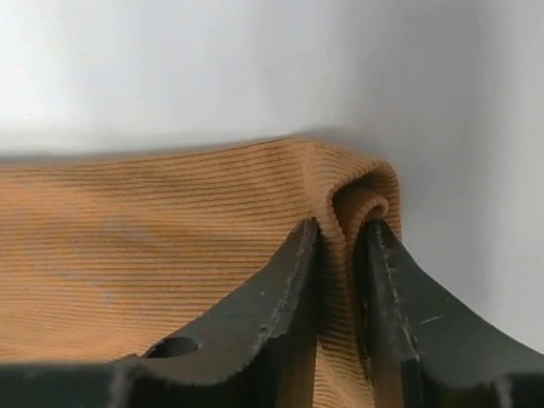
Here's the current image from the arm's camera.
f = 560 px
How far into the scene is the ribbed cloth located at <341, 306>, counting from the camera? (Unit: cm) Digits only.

13.3

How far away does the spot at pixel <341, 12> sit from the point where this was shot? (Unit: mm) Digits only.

143

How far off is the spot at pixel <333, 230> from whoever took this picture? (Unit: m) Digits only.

0.135

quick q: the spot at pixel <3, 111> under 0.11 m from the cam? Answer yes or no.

no

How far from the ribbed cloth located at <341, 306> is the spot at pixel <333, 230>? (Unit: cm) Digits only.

1.8

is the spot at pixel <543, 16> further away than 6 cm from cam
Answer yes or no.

yes

